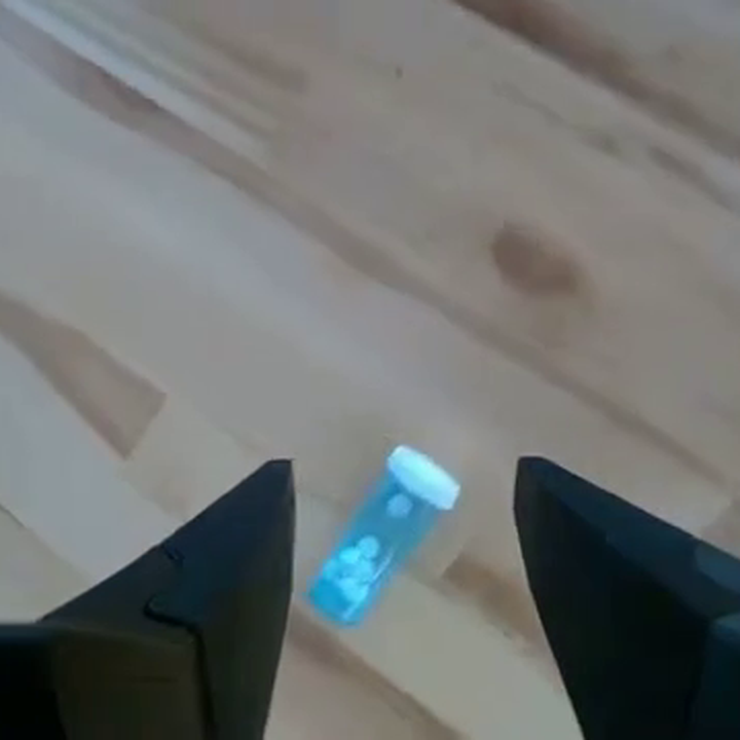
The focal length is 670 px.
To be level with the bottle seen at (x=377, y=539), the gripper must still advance 11.3cm.
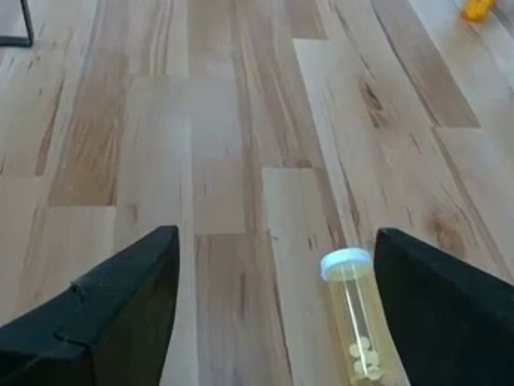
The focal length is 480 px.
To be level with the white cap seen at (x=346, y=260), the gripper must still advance 11.6cm.
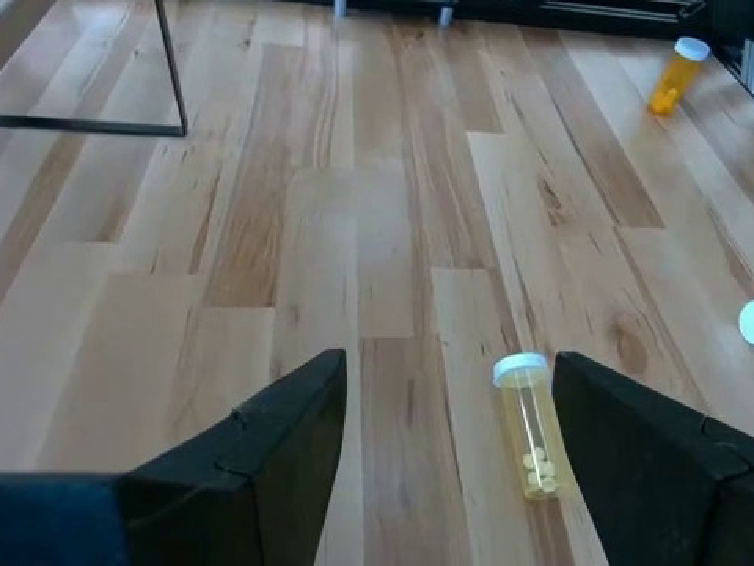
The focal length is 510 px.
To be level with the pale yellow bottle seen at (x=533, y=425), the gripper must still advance 11.5cm.
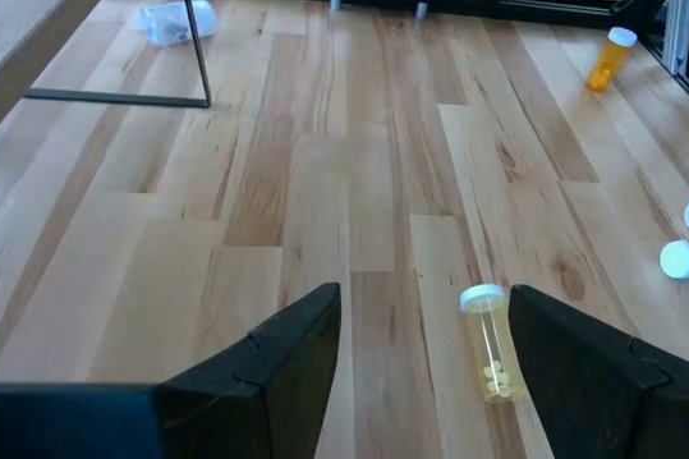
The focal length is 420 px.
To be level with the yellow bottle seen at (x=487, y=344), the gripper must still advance 11.3cm.
